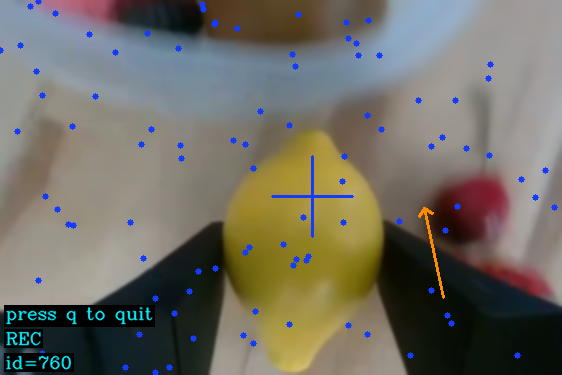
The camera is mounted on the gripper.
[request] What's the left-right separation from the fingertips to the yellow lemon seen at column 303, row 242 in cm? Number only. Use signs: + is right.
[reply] -0.3
